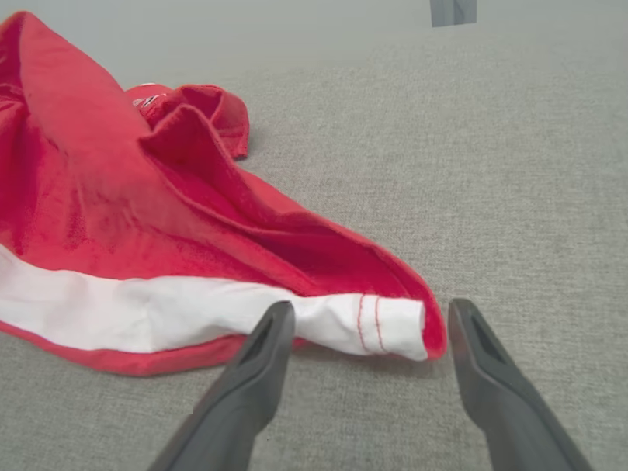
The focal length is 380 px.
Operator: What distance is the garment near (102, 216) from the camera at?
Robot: 0.175 m
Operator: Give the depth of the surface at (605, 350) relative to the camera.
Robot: 0.101 m
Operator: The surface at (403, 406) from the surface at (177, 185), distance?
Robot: 0.106 m
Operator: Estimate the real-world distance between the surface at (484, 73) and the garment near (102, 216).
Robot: 0.220 m
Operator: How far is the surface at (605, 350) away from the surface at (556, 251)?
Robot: 0.039 m
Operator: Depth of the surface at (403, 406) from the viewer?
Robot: 0.111 m
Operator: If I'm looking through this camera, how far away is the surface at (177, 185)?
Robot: 0.141 m
